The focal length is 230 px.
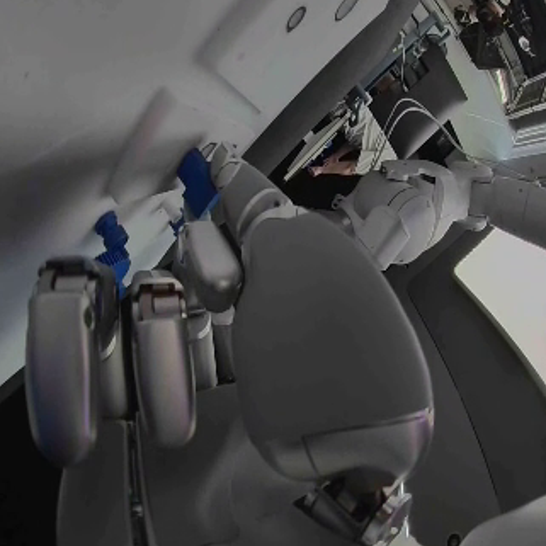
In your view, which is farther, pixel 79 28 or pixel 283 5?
pixel 283 5

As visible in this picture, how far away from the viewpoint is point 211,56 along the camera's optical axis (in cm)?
7.2

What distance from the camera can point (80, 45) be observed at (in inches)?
1.20

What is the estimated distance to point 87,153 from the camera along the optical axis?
0.06 m

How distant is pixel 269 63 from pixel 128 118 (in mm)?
80

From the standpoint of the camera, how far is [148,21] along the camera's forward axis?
41 mm

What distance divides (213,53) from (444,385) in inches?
77.41

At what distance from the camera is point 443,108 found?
0.96 meters

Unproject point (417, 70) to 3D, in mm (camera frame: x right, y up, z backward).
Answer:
(899, 938, -1015)

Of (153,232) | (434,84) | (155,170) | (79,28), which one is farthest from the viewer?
(434,84)

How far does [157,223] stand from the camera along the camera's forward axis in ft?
0.60

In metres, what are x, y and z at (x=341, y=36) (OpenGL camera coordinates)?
(0.058, 0.147, -0.139)

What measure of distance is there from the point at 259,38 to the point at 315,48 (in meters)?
0.08

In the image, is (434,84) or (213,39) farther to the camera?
(434,84)

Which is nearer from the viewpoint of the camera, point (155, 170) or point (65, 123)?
point (65, 123)

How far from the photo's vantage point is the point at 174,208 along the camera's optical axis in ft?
0.54

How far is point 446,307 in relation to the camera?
1.78 m

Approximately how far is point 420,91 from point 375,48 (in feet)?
3.64

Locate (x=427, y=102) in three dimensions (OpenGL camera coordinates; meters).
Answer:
(0.907, 0.746, -1.005)

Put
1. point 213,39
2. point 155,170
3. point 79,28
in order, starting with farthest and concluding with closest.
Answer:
1. point 155,170
2. point 213,39
3. point 79,28

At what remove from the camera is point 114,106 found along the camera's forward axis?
55mm

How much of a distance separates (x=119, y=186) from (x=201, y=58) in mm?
59
